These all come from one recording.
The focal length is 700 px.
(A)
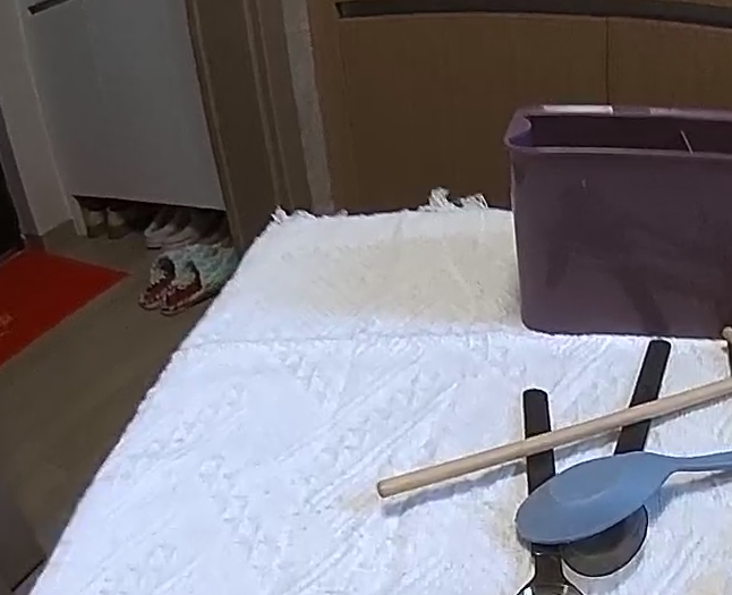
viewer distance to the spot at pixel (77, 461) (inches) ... 46.8
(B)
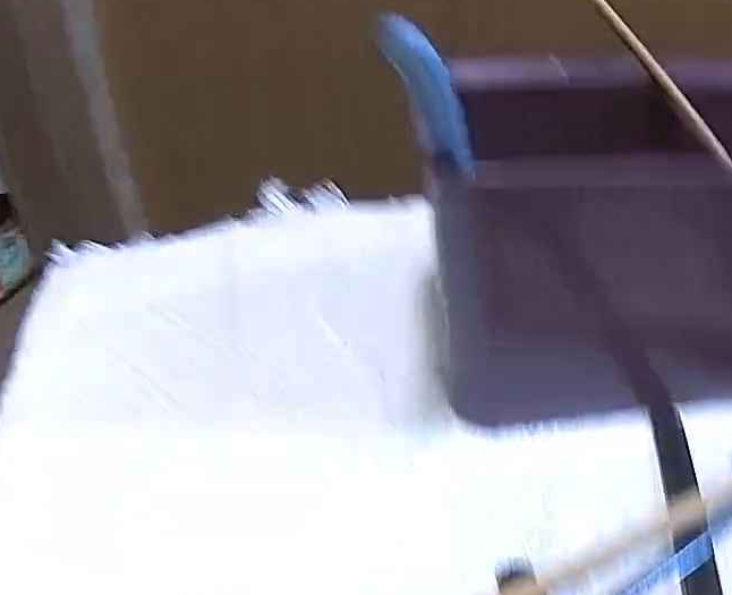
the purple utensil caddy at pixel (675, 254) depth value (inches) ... 7.7
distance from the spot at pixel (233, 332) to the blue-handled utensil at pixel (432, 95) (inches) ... 6.8
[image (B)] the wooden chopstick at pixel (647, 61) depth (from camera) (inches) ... 9.2
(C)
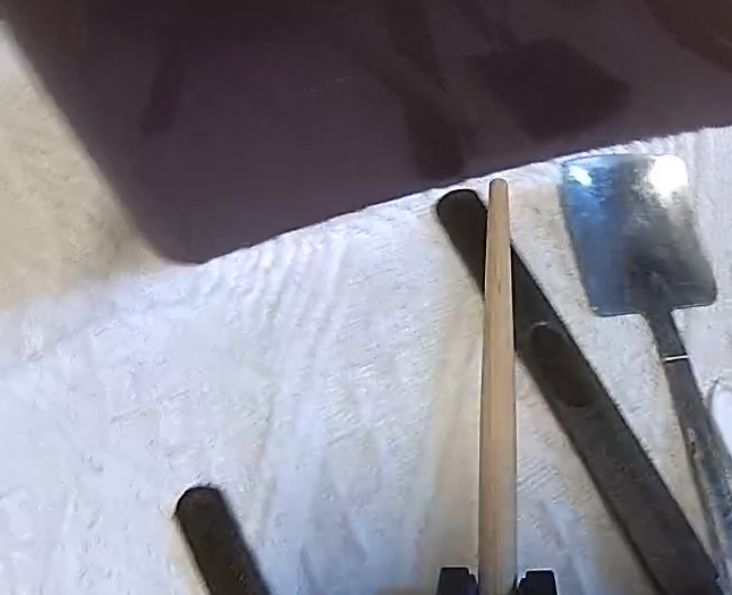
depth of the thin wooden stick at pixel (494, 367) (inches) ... 5.5
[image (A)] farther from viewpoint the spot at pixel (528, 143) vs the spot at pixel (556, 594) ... spot at pixel (528, 143)
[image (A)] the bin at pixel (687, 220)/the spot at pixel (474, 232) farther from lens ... spot at pixel (474, 232)
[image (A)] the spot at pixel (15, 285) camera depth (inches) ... 78.6
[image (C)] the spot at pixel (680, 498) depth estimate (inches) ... 4.8
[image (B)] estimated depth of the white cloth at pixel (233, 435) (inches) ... 10.3
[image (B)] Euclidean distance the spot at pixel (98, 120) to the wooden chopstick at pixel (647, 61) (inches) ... 34.9
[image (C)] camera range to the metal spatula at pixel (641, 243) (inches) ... 6.1
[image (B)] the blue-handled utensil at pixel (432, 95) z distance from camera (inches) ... 6.7
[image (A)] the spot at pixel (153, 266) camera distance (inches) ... 72.9
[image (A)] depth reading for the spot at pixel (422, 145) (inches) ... 43.4
